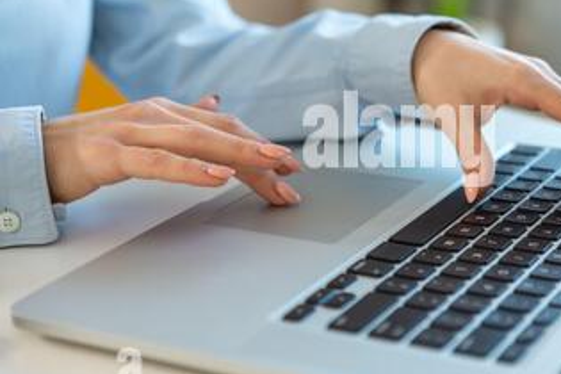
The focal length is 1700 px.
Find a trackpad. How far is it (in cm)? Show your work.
Pixel: (319, 205)
Opposite edges: (207, 223), (421, 184)
Size in the image = √((421 - 207)² + (223 - 184)²) = 218 px
Actual size ≈ 13.3 cm
Distance from the camera = focal length × actual size / size in the image = 1700 × 13.3 / 218 = 103.7 cm
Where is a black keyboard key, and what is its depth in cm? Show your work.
Pixel: (433, 219)
Opposite edges: (398, 243), (465, 198)
Size in the image = √((465 - 398)² + (243 - 198)²) = 81 px
Actual size ≈ 4.8 cm
Distance from the camera = focal length × actual size / size in the image = 1700 × 4.8 / 81 = 100.7 cm
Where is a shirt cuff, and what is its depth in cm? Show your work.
Pixel: (390, 56)
Opposite edges: (357, 88), (439, 16)
Size in the image = √((439 - 357)² + (88 - 16)²) = 109 px
Actual size ≈ 7.5 cm
Distance from the camera = focal length × actual size / size in the image = 1700 × 7.5 / 109 = 117.0 cm
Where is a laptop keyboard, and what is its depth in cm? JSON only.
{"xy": [479, 264], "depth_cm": 93.4}
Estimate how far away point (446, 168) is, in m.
1.130
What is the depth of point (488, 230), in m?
0.992
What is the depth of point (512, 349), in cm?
83.6
